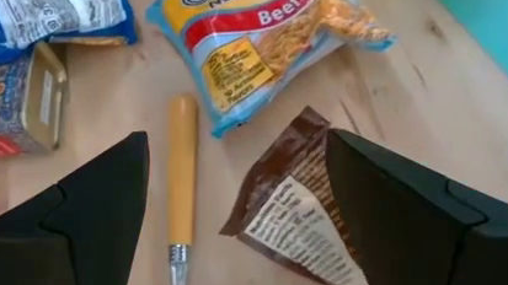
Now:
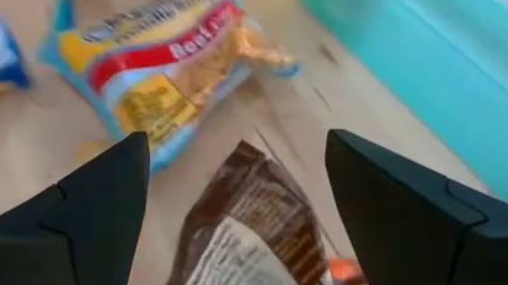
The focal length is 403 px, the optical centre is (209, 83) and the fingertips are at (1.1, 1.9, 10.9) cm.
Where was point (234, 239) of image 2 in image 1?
[294, 198]
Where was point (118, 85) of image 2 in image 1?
[207, 46]
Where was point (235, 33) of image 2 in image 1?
[323, 2]
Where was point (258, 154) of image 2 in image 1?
[322, 121]
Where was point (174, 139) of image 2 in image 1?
[250, 99]
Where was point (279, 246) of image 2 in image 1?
[335, 212]
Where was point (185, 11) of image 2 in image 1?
out of view
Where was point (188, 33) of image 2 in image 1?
[277, 1]
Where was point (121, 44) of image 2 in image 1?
[213, 9]
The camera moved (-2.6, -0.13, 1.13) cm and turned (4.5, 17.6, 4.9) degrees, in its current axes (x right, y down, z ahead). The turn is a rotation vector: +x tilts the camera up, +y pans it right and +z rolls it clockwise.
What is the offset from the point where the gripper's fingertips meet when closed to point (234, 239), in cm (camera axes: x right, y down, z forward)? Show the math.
Match in image 1: (294, 198)
Lens distortion: small
Without the rotation = (294, 198) rotated by (-4.5, -17.6, -4.9) degrees = (180, 228)
Shift in x = 180 - 234 = -54 px
Pixels from centre = 180 - 209 = -29 px
Depth = (focal length * move right - pixels from centre * move ahead) / shift = (403 * (-2.6) - (-29) * 1.13) / (-54) = (-1047.8 - (-32.77)) / (-54) = -1015.03 / (-54) = 18.8 cm
Right of the camera = (x - centre x) * depth / focal length = (234 - 209) * 18.8 / 403 = 1.2 cm
Down from the camera = (y - centre y) * depth / focal length = (239 - 83) * 18.8 / 403 = 7.3 cm
From the fingertips = (right, down, depth) - fingertips = (1.2, 7.3, 18.8) - (1.1, 1.9, 10.9) = (0.1, 5.4, 7.9) cm
Between the fingers? no
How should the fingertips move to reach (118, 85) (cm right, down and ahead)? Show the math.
Match in image 1: (207, 46)
Lens distortion: small
Without the rotation = (207, 46) rotated by (-4.5, -17.6, -4.9) degrees = (77, 83)
Shift in x = 77 - 118 = -41 px
Pixels from centre = 77 - 209 = -132 px
Depth = (focal length * move right - pixels from centre * move ahead) / shift = (403 * (-2.6) - (-132) * 1.13) / (-41) = (-1047.8 - (-149.16)) / (-41) = -898.64 / (-41) = 21.9 cm
Right of the camera = (x - centre x) * depth / focal length = (118 - 209) * 21.9 / 403 = -4.9 cm
Down from the camera = (y - centre y) * depth / focal length = (85 - 83) * 21.9 / 403 = 0.1 cm
From the fingertips = (right, down, depth) - fingertips = (-4.9, 0.1, 21.9) - (1.1, 1.9, 10.9) = (-6.0, -1.8, 11.0) cm
Between the fingers? no
